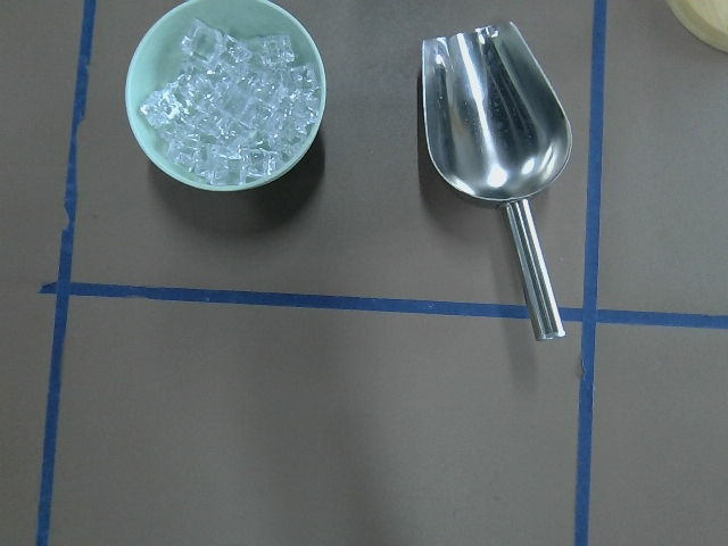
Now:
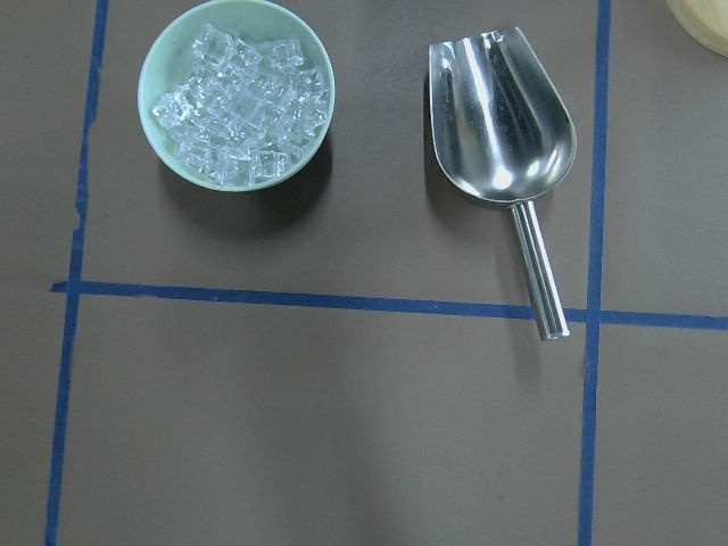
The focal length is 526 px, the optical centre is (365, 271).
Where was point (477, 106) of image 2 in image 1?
[471, 102]
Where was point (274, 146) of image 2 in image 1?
[265, 144]
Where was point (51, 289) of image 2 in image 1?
[40, 291]
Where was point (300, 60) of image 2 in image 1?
[291, 57]
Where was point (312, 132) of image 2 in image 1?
[303, 130]
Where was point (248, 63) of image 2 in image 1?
[238, 60]
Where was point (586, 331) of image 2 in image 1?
[582, 331]
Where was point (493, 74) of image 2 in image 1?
[487, 70]
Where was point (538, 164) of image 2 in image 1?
[533, 162]
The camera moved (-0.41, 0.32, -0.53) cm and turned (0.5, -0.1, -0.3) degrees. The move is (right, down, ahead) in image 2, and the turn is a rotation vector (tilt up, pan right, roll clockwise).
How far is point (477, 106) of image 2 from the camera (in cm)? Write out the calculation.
Match in image 1: (471, 102)
Lens distortion: small
Without the rotation = (471, 102) rotated by (-0.5, 0.1, 0.3) degrees = (473, 108)
Disparity in x = 473 - 477 = -4 px, too small to triangulate
Estimated depth ≈ 38.7 cm
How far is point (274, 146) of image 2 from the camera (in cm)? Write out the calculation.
Match in image 1: (265, 144)
Lens distortion: small
Without the rotation = (265, 144) rotated by (-0.5, 0.1, 0.3) degrees = (267, 148)
Disparity in x = 267 - 274 = -7 px, too small to triangulate
Estimated depth ≈ 37.2 cm
